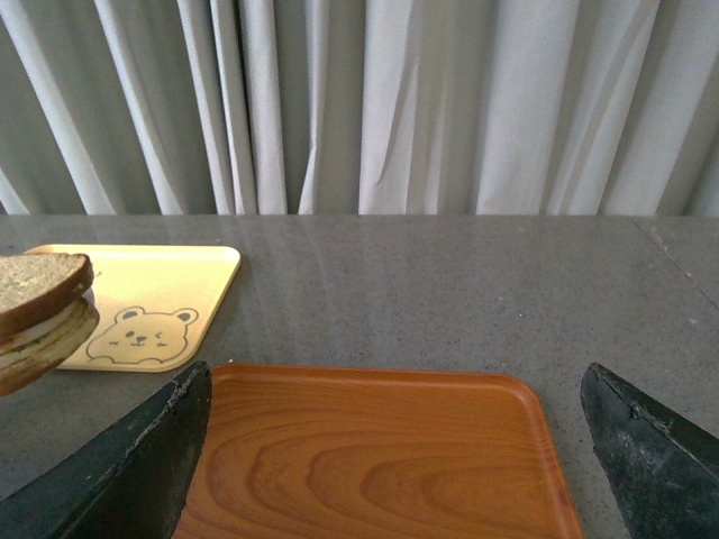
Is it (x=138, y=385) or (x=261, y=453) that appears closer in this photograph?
(x=261, y=453)

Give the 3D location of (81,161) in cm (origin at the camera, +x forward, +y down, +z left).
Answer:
(67.7, -17.4, 42.5)

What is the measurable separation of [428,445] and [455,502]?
4.9 centimetres

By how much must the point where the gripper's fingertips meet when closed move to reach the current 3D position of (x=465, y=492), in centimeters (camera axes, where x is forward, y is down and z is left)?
(22.1, 13.5, -6.9)

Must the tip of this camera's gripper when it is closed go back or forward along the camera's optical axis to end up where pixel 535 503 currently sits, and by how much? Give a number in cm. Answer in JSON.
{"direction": "forward", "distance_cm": 21.3}

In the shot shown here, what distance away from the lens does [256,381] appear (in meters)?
0.41

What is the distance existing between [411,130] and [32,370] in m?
0.50

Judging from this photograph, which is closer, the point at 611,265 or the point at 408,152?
the point at 611,265

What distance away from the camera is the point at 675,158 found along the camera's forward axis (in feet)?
2.02

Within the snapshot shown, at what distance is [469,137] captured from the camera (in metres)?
0.65

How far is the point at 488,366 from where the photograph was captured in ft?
1.40

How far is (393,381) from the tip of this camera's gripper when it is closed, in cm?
32.0

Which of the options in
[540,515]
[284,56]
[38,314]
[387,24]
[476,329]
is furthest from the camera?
[284,56]

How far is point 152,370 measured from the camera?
16.84 inches

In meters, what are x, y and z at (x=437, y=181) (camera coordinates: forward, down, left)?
(0.666, -0.139, -0.116)

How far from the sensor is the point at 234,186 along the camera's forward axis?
27.21 inches

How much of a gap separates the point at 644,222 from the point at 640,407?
2.270ft

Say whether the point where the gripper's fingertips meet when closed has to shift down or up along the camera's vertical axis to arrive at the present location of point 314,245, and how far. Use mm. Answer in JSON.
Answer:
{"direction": "up", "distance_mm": 63}

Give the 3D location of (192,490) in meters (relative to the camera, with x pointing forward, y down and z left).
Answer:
(0.327, 0.159, 0.123)

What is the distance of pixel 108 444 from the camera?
7.1 cm

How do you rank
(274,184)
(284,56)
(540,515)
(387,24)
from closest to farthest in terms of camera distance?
(540,515) < (387,24) < (284,56) < (274,184)

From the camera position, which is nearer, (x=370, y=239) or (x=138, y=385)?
(x=138, y=385)

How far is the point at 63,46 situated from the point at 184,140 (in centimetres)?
18.9

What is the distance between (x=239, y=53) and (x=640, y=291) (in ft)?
1.92

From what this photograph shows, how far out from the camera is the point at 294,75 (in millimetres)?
608

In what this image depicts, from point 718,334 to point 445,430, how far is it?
0.32 metres

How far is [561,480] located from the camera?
322 millimetres
